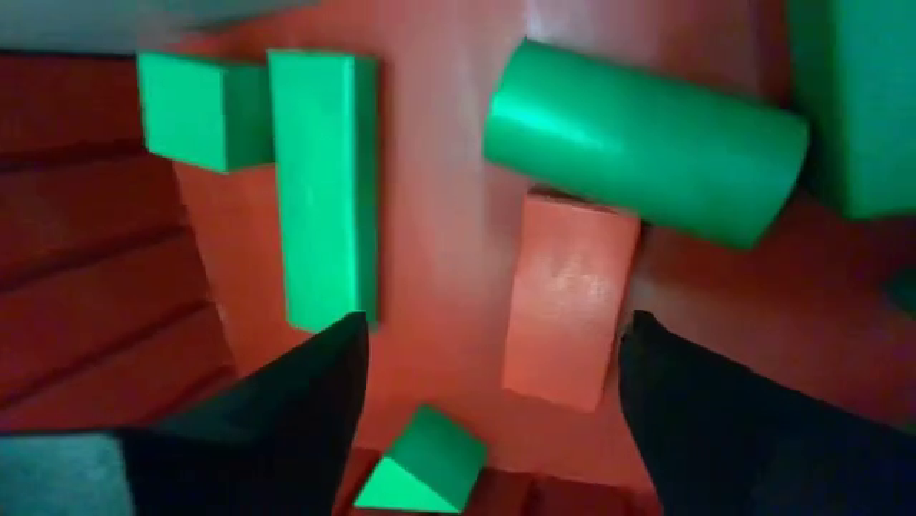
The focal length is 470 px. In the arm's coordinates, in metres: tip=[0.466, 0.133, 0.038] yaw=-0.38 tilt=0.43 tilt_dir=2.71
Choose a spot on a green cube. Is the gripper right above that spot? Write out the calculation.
Green cube: pixel (201, 106)
Going straight down, the gripper lands at: (526, 302)
Error right in the image ~ -0.101 m
Error up in the image ~ 0.050 m
Image right, in the arm's axes = (cos(yaw), sin(yaw)) = (cos(-0.38), sin(-0.38)) = (0.929, -0.371)
Image up, in the arm's axes = (-sin(yaw), cos(yaw)) = (0.371, 0.929)
Move = error right * image right + error up * image up = -0.101 * (0.929, -0.371) + 0.050 * (0.371, 0.929) = (-0.075, 0.084) m
New position = tip + move = (0.466, 0.133) + (-0.075, 0.084) = (0.391, 0.217) m
Distance to move = sqrt((-0.075)**2 + 0.084**2) = 0.113 m
Lined up (within 0.02 m)? 0.113 >= 0.02, so no
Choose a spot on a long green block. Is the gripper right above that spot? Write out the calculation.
Long green block: pixel (322, 187)
Going straight down, the gripper lands at: (526, 302)
Error right in the image ~ -0.066 m
Error up in the image ~ 0.027 m
Image right, in the arm's axes = (cos(yaw), sin(yaw)) = (cos(-0.38), sin(-0.38)) = (0.929, -0.371)
Image up, in the arm's axes = (-sin(yaw), cos(yaw)) = (0.371, 0.929)
Move = error right * image right + error up * image up = -0.066 * (0.929, -0.371) + 0.027 * (0.371, 0.929) = (-0.051, 0.050) m
New position = tip + move = (0.466, 0.133) + (-0.051, 0.050) = (0.415, 0.183) m
Distance to move = sqrt((-0.051)**2 + 0.050**2) = 0.071 m
Lined up (within 0.02 m)? 0.071 >= 0.02, so no
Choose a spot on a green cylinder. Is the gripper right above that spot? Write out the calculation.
Green cylinder: pixel (646, 136)
Going straight down, the gripper lands at: (526, 302)
Error right in the image ~ 0.025 m
Error up in the image ~ 0.045 m
Image right, in the arm's axes = (cos(yaw), sin(yaw)) = (cos(-0.38), sin(-0.38)) = (0.929, -0.371)
Image up, in the arm's axes = (-sin(yaw), cos(yaw)) = (0.371, 0.929)
Move = error right * image right + error up * image up = 0.025 * (0.929, -0.371) + 0.045 * (0.371, 0.929) = (0.040, 0.033) m
New position = tip + move = (0.466, 0.133) + (0.040, 0.033) = (0.506, 0.166) m
Distance to move = sqrt(0.040**2 + 0.033**2) = 0.052 m
Lined up (within 0.02 m)? 0.052 >= 0.02, so no
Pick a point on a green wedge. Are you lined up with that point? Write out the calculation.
Green wedge: pixel (422, 459)
Going straight down, the gripper lands at: (526, 302)
Error right in the image ~ -0.032 m
Error up in the image ~ -0.063 m
Image right, in the arm's axes = (cos(yaw), sin(yaw)) = (cos(-0.38), sin(-0.38)) = (0.929, -0.371)
Image up, in the arm's axes = (-sin(yaw), cos(yaw)) = (0.371, 0.929)
Move = error right * image right + error up * image up = -0.032 * (0.929, -0.371) + (-0.063) * (0.371, 0.929) = (-0.053, -0.047) m
New position = tip + move = (0.466, 0.133) + (-0.053, -0.047) = (0.413, 0.086) m
Distance to move = sqrt((-0.053)**2 + (-0.047)**2) = 0.071 m
Lined up (within 0.02 m)? 0.071 >= 0.02, so no
